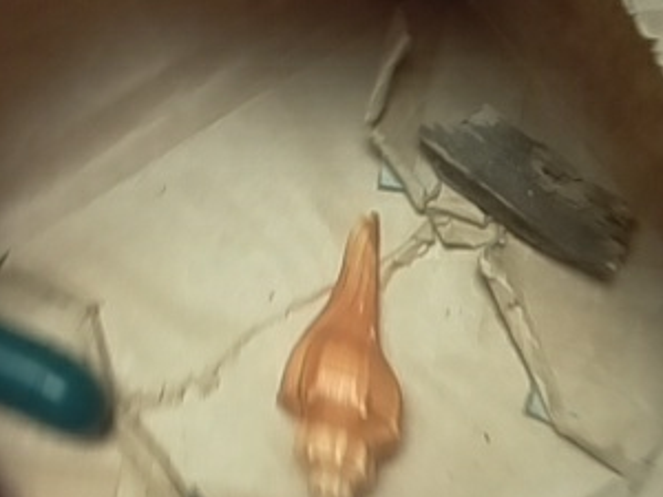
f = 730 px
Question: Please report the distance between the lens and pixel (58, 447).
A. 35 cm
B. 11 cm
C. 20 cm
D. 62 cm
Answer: C.

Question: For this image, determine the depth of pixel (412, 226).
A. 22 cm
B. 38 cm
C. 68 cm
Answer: A.

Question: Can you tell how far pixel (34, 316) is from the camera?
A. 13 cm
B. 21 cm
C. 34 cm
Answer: B.

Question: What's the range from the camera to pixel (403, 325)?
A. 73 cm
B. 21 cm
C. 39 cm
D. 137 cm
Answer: B.

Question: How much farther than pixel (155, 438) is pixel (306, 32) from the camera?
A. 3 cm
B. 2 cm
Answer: A.

